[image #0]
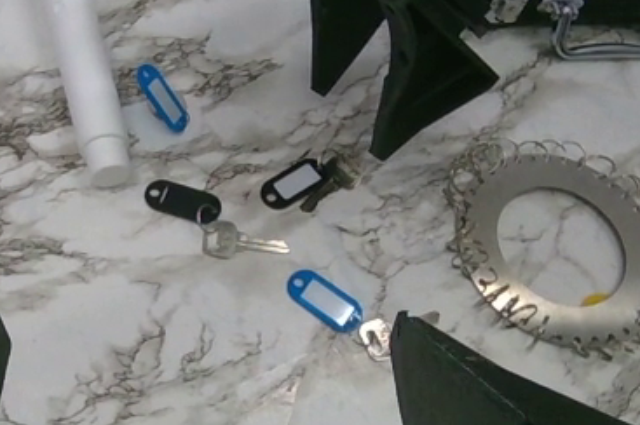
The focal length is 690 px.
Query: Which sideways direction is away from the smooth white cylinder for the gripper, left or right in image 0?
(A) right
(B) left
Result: A
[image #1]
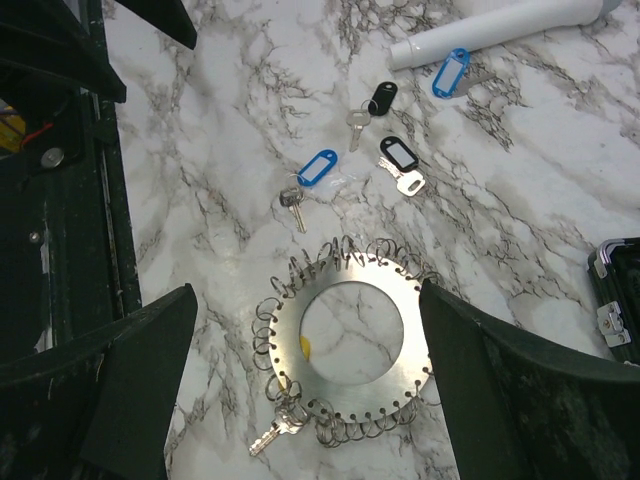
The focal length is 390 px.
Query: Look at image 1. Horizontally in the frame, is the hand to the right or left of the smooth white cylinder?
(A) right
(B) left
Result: B
